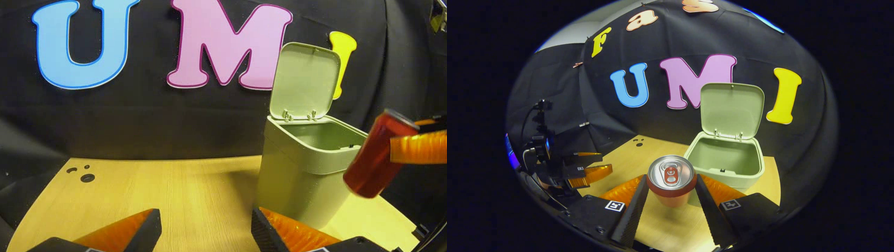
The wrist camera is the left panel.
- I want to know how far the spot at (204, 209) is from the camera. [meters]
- ~0.461 meters.
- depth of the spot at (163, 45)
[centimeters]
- ~44.4 centimeters.
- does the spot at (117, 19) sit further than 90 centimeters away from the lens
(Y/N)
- N.
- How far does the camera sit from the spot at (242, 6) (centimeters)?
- ~43.7 centimeters.
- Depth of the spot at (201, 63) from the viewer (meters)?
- ~0.493 meters.
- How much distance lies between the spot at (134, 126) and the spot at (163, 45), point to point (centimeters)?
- ~28.6 centimeters.
